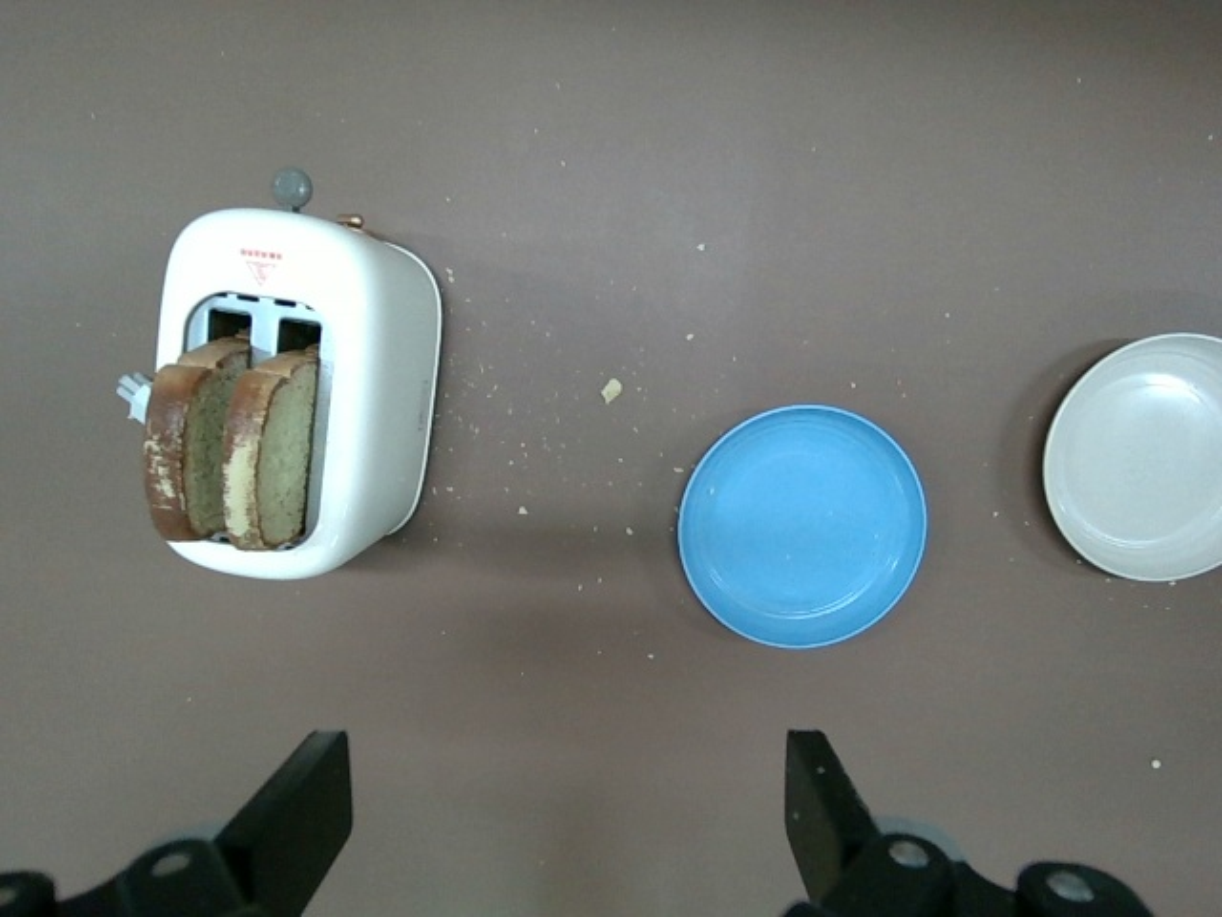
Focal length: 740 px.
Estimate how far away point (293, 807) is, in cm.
12.4
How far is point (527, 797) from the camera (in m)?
0.652
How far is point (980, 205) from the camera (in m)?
0.576
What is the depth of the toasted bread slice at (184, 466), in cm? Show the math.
Real size ≈ 10.7 cm
Opposite edges: (173, 538), (205, 344)
Apparent size = sqrt((205 - 173)^2 + (538 - 344)^2) = 197 px
Distance from the camera = focal length * real size / apparent size = 740 * 10.7 / 197 = 40.2 cm
